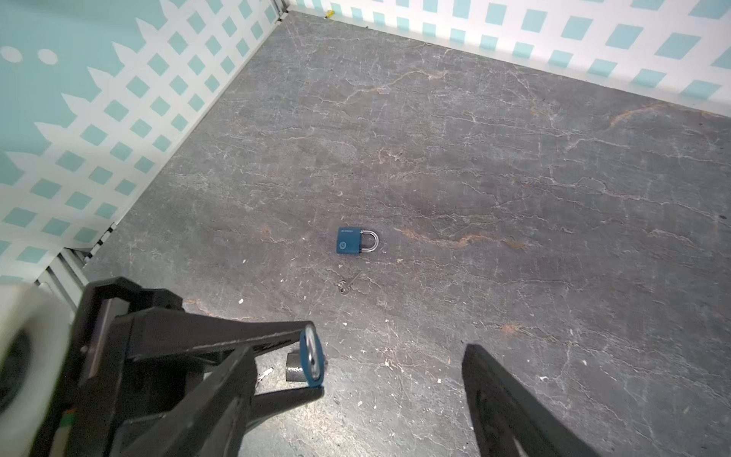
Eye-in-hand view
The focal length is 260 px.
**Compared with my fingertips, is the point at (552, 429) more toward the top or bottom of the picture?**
bottom

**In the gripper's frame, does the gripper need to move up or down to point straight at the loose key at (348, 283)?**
down

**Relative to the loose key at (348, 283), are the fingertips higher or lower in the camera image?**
lower

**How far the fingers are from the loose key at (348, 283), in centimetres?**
28 cm

